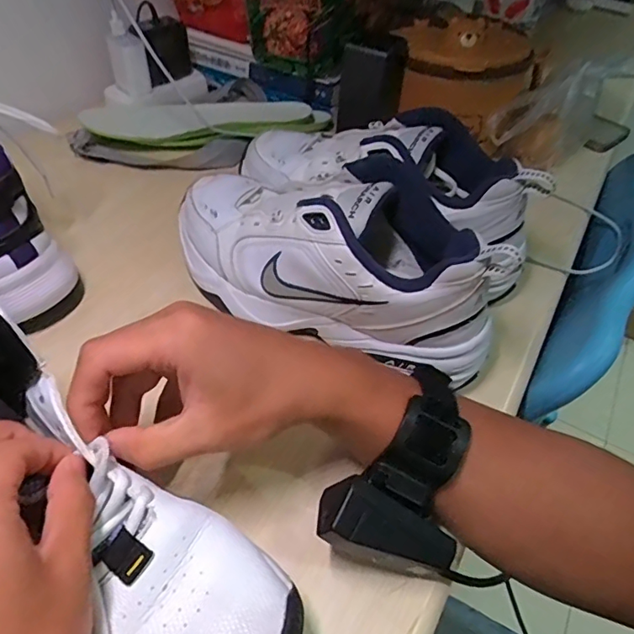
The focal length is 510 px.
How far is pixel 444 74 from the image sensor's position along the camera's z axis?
498 millimetres

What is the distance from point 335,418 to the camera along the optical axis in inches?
10.45

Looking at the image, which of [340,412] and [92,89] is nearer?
[340,412]

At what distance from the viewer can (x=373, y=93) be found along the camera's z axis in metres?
0.512

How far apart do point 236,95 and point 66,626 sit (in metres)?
0.645

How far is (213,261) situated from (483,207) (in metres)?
0.207

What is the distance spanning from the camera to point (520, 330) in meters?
0.412

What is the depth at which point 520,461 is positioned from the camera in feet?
0.898

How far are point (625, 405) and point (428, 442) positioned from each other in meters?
1.304

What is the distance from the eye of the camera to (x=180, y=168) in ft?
1.804

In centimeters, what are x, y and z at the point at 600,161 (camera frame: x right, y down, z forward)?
(33.7, -18.5, 60.5)

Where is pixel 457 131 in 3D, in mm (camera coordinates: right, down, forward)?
(113, -149, 411)

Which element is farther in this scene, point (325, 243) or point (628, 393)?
point (628, 393)

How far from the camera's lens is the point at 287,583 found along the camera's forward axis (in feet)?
0.798

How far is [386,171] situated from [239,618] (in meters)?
0.283

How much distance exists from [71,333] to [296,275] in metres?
0.181

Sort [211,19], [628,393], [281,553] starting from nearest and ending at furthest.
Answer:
1. [281,553]
2. [211,19]
3. [628,393]

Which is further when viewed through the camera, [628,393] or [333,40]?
[628,393]

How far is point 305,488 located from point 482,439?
0.369 ft

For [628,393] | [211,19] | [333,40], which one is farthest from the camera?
[628,393]

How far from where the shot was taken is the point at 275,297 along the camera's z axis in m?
0.373

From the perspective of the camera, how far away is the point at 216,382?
23.8 cm

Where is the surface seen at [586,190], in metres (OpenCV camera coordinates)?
(0.311, -0.146, 0.588)
